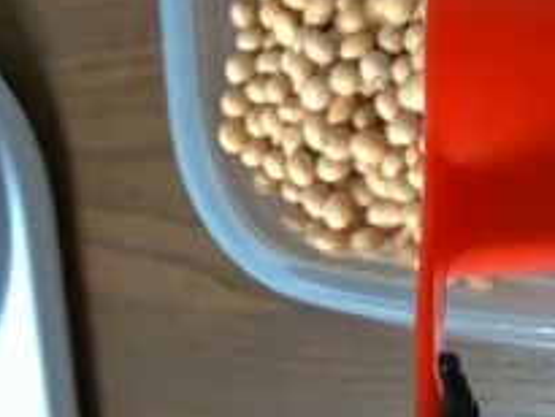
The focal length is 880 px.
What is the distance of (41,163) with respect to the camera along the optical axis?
1.112ft

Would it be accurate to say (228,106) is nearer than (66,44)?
Yes

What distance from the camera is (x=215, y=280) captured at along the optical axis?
301 millimetres

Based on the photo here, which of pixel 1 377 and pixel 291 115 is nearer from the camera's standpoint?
pixel 291 115

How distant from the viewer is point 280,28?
189mm

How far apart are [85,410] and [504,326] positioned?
235 millimetres

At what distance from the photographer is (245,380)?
0.977 feet

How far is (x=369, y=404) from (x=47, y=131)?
16.5 centimetres

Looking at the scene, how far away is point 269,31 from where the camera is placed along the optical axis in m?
0.193

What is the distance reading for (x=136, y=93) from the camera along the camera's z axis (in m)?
0.315

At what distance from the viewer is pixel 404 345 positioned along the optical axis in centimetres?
25.4

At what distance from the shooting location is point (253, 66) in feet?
0.640

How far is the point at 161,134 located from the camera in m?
0.309

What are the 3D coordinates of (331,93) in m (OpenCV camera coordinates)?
(0.012, -0.024, 0.183)

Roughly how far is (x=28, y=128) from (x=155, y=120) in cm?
5.8

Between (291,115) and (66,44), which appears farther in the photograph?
(66,44)

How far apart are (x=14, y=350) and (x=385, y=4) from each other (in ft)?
0.724

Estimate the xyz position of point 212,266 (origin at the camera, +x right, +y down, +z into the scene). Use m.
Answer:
(-0.021, 0.020, 0.301)

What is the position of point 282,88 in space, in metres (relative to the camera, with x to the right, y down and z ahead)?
(0.002, -0.025, 0.189)

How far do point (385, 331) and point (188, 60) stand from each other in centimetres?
10.5
